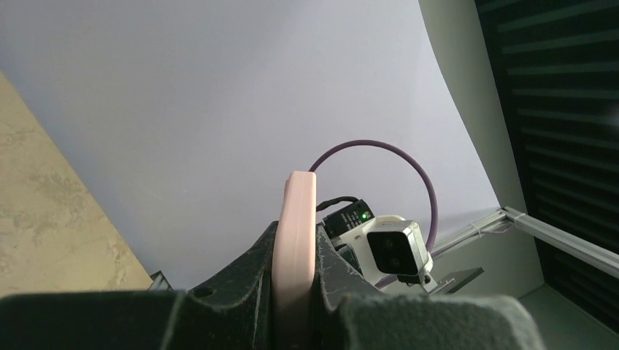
Q1. Nearer to camera: point (336,133), or point (498,76)?
A: point (498,76) B: point (336,133)
A1. B: point (336,133)

Q2. Quick one: depth of point (141,259)?
A: 220.6 in B: 31.1 in C: 114.8 in D: 59.7 in
A2. B: 31.1 in

Q3. How far into the scene is point (189,218), counting from the camera?
A: 20.4 in B: 30.9 in C: 47.0 in D: 71.3 in
A3. B: 30.9 in

Q4. Looking at this photo, what's the depth of point (591,259)?
A: 43.9 in B: 25.1 in
A4. B: 25.1 in

